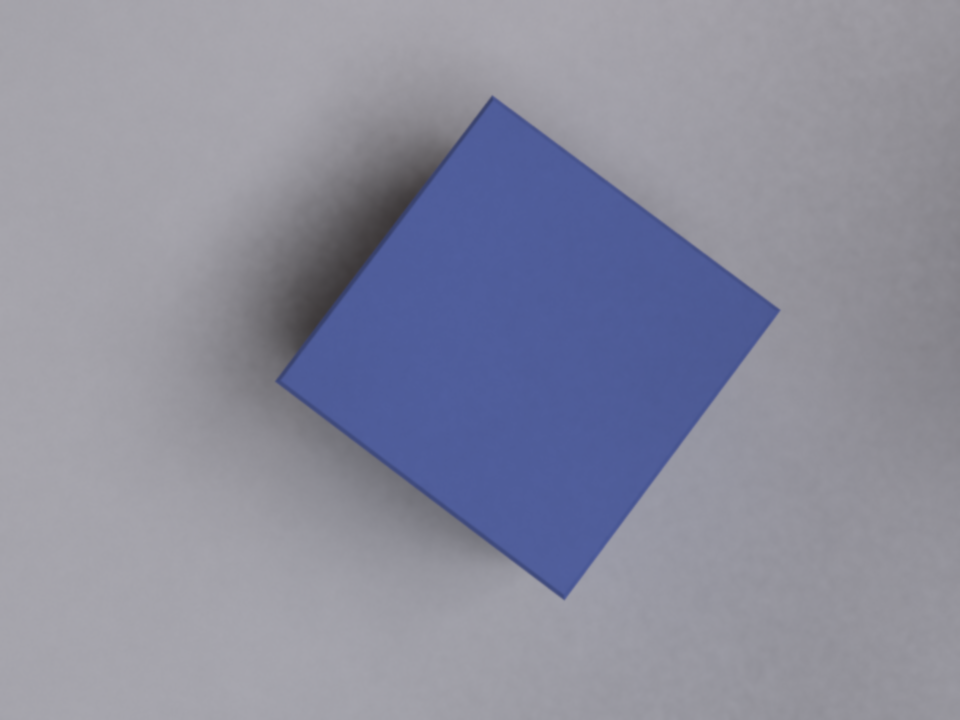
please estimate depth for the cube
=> 0.216 m.
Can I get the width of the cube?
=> 0.057 m.
